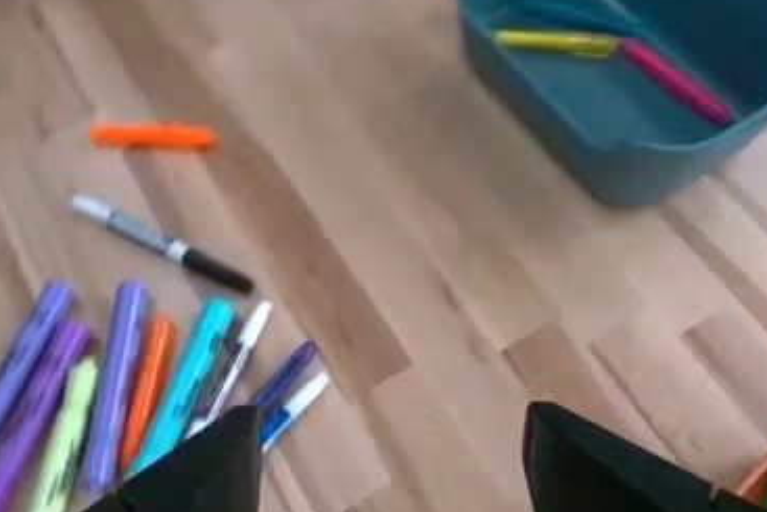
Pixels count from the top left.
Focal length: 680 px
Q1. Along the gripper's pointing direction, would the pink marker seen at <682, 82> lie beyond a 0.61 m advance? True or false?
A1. false

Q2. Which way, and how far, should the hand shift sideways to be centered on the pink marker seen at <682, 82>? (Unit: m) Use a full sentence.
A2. To line the gripper up with the pink marker seen at <682, 82>, it needs to move 0.213 m right.

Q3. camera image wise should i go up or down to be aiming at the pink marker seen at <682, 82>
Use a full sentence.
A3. In image space, the end effector points at the pink marker seen at <682, 82> after moving up.

